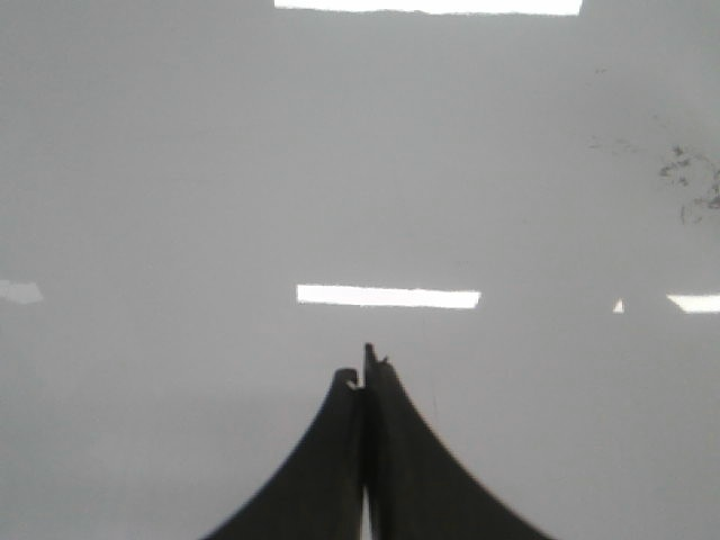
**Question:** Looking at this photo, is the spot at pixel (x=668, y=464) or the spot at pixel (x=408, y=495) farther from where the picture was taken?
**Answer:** The spot at pixel (x=668, y=464) is the farther one.

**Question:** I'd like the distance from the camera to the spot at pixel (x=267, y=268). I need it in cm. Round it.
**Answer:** Depth: 38 cm.

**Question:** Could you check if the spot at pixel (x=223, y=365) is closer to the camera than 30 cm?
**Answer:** no

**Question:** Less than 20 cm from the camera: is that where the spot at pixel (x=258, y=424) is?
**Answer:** no

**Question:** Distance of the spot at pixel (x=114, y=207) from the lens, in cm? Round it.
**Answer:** I'd estimate 38 cm.

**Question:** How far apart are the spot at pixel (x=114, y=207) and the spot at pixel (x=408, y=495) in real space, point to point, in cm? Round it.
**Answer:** roughly 36 cm

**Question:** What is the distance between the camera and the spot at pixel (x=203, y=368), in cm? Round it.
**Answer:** Close to 36 cm.

